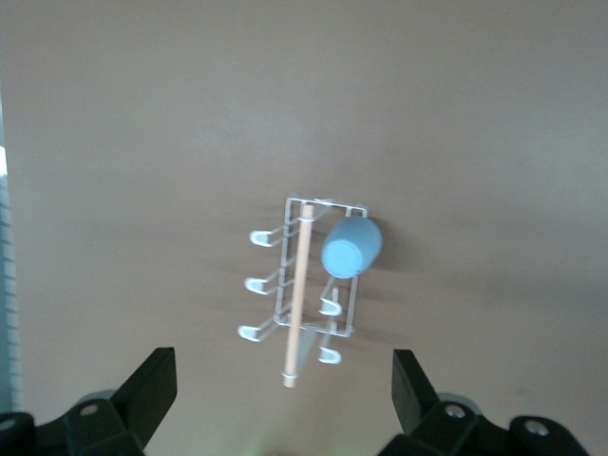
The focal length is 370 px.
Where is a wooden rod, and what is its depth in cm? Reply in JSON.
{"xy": [290, 372], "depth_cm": 49.4}
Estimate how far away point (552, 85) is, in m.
0.526
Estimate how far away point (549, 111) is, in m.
0.533
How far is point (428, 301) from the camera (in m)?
0.616
